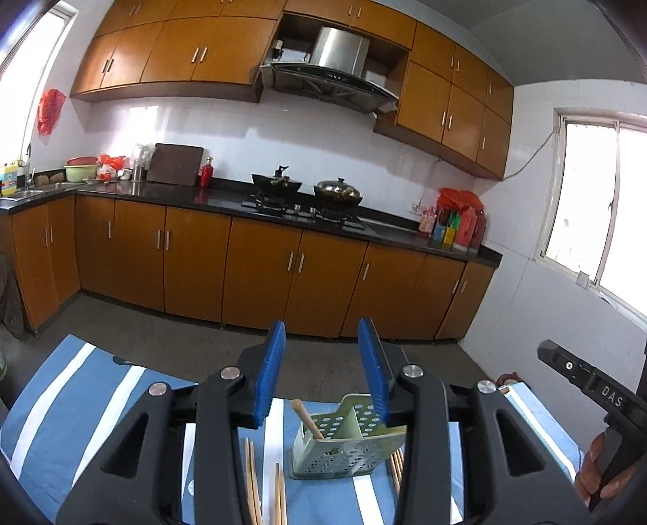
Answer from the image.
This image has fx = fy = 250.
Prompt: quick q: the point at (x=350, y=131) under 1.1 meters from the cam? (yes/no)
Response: No

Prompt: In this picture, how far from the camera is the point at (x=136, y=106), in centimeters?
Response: Maybe 125.3 centimeters.

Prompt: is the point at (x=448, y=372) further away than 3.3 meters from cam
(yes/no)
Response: No

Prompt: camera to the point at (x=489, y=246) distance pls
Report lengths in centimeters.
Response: Close to 173.9 centimeters.

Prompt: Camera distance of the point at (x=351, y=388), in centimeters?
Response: I'd say 122.6 centimeters.

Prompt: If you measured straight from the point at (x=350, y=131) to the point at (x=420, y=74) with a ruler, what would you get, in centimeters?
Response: Roughly 69.4 centimeters in a straight line.

